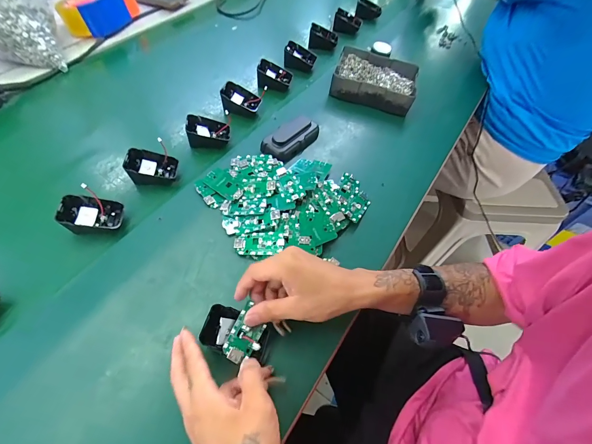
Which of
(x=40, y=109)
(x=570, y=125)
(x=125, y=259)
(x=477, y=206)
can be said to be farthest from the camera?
(x=477, y=206)

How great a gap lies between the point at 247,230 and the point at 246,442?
0.235 m

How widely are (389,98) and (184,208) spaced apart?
0.422 metres

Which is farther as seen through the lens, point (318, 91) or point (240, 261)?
point (318, 91)

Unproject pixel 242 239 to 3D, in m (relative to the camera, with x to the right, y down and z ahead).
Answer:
(-0.071, 0.023, 0.401)

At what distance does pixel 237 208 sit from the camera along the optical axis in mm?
426

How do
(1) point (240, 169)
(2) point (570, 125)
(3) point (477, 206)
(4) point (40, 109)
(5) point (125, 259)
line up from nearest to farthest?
1. (5) point (125, 259)
2. (1) point (240, 169)
3. (4) point (40, 109)
4. (2) point (570, 125)
5. (3) point (477, 206)

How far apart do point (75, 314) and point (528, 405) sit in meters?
0.513

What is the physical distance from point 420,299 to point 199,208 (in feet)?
1.010

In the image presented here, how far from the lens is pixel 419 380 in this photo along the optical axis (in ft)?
1.646

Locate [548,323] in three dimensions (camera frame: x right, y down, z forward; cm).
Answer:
(25.8, 10.4, 31.2)

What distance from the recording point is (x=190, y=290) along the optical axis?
36.7 cm

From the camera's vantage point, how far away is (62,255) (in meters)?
0.570

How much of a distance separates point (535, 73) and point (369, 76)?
1.205 ft

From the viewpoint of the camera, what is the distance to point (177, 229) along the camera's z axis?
0.407 meters

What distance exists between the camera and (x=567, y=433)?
0.241 m

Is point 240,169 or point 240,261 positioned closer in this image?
point 240,261

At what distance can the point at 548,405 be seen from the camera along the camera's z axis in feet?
0.929

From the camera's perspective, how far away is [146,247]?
0.392 m

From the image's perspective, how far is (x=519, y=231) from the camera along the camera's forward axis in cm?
86.6

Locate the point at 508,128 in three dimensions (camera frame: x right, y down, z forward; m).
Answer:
(0.489, -0.215, 0.701)

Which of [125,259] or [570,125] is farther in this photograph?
[570,125]

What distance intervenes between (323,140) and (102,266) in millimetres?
387
